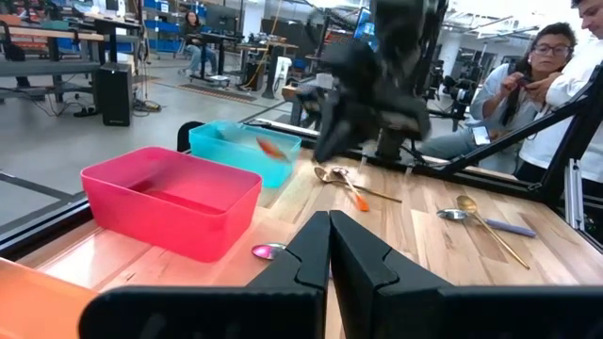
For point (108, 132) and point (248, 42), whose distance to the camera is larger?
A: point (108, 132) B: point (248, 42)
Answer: B
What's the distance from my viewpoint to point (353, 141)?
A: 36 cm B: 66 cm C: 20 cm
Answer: A
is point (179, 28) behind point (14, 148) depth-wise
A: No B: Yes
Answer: B
